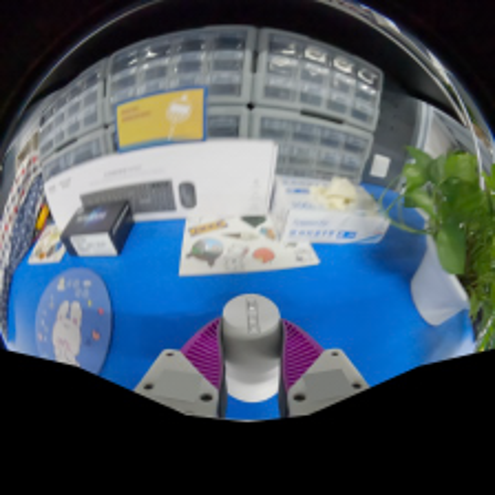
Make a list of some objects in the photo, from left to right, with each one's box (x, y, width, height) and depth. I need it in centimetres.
- white keyboard box: [44, 139, 234, 91]; 29.8 cm
- small black box: [60, 201, 73, 55]; 23.9 cm
- yellow card: [117, 88, 89, 60]; 21.6 cm
- sticker sheet: [179, 217, 141, 59]; 30.0 cm

